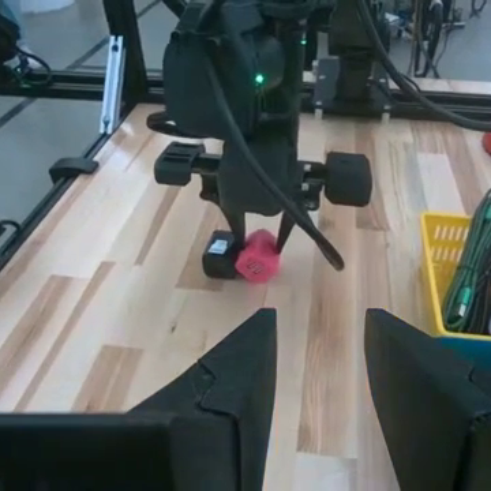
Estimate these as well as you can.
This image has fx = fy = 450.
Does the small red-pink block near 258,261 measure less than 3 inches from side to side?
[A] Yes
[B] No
A
